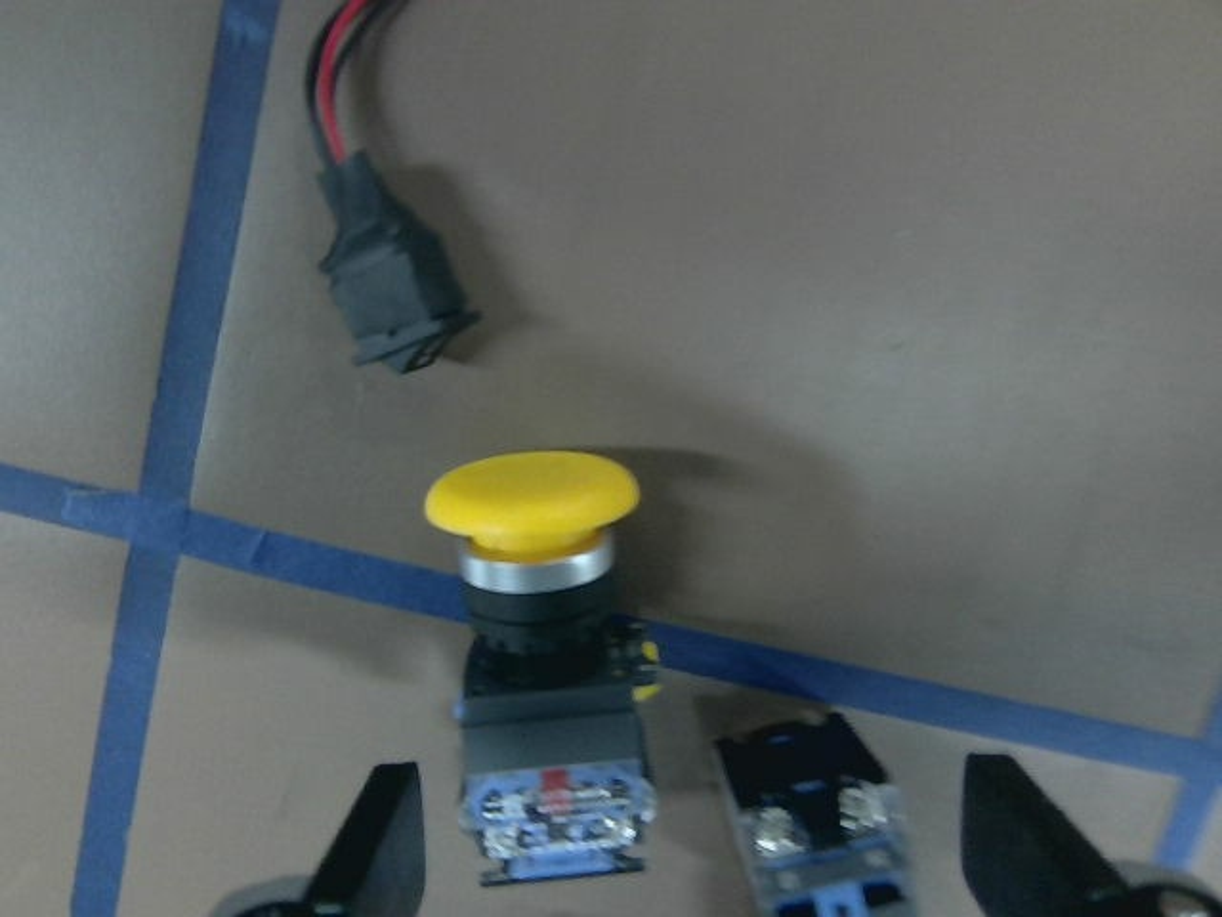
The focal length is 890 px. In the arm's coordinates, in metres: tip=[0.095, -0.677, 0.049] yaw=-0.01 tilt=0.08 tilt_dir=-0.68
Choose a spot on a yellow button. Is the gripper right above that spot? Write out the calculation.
Yellow button: pixel (527, 507)
Going straight down, the gripper lands at: (663, 695)
Gap right in the picture: about -0.026 m
Gap up in the picture: about 0.050 m
Picture right, in the arm's axes = (cos(yaw), sin(yaw)) = (cos(-0.01), sin(-0.01)) = (1.000, -0.010)
Picture up, in the arm's axes = (-sin(yaw), cos(yaw)) = (0.010, 1.000)
Move = gap right * picture right + gap up * picture up = -0.026 * (1.000, -0.010) + 0.050 * (0.010, 1.000) = (-0.025, 0.050) m
Goal = tip + move = (0.095, -0.677) + (-0.025, 0.050) = (0.070, -0.627) m
Distance to move = sqrt((-0.025)^2 + 0.050^2) = 0.056 m
Lined up (within 0.02 m)? 0.056 >= 0.02, so no
